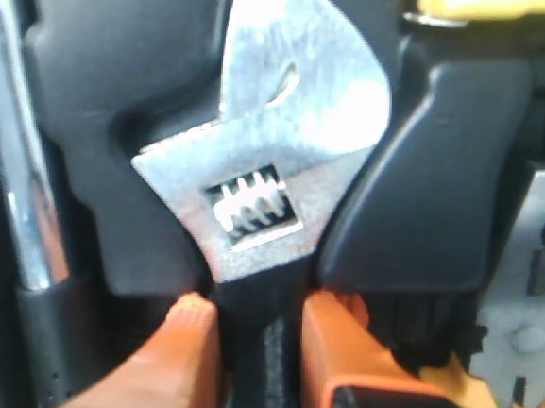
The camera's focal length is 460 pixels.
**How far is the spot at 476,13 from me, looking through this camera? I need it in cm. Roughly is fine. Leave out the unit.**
8

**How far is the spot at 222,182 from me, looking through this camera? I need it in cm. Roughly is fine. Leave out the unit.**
9

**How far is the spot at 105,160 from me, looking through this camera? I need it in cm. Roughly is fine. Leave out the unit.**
9

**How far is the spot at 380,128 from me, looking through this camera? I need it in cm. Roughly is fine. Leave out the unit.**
9

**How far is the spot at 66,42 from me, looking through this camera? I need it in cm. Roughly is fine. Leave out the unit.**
8

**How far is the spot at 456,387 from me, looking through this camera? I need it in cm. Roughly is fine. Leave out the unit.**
12

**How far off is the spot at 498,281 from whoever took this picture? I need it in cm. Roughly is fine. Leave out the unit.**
11

